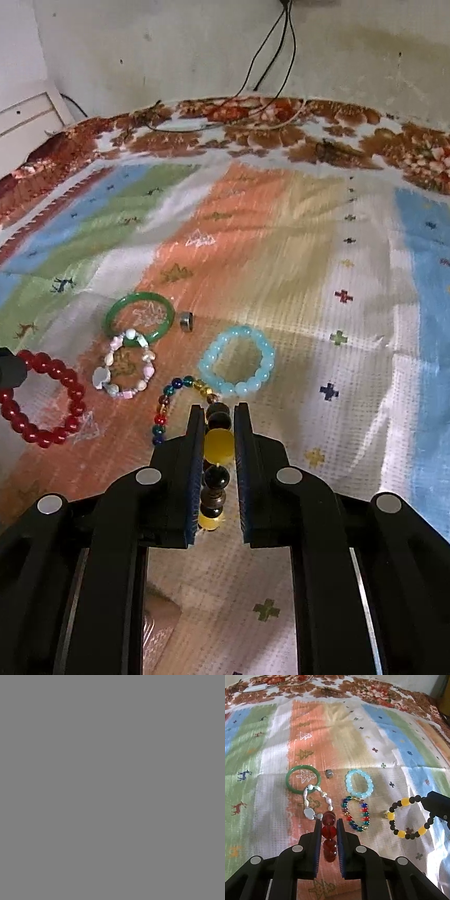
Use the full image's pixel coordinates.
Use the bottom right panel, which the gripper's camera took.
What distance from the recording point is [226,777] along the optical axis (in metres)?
0.234

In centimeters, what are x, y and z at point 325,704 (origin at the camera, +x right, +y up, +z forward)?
(-4.6, 34.4, 48.6)

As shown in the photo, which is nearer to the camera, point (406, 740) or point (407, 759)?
point (407, 759)

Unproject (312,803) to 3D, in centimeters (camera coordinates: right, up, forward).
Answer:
(-4.6, -2.9, 24.7)

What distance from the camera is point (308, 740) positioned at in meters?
0.344

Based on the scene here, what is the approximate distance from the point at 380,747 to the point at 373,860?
36.3 cm

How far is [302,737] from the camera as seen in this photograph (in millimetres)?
345

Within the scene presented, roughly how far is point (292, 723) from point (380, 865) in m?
0.434

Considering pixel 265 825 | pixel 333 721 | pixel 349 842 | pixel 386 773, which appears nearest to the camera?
pixel 349 842

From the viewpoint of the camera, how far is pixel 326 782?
0.915ft

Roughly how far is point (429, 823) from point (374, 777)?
184 mm

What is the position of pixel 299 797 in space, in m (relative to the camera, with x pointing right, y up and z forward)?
(-0.071, -0.019, 0.248)

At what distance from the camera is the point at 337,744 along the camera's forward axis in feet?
1.155

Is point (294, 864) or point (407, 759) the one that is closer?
point (294, 864)

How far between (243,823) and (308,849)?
7.46 inches

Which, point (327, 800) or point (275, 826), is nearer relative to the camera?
point (275, 826)

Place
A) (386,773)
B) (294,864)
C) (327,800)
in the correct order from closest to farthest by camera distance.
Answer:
(294,864)
(327,800)
(386,773)

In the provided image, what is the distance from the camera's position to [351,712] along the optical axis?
47.7 cm

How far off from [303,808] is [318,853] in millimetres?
166

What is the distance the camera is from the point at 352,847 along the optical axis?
0.081 meters

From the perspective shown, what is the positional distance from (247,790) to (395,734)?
1.612 ft

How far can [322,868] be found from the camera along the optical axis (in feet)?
0.605

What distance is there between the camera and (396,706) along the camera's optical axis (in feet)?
2.193
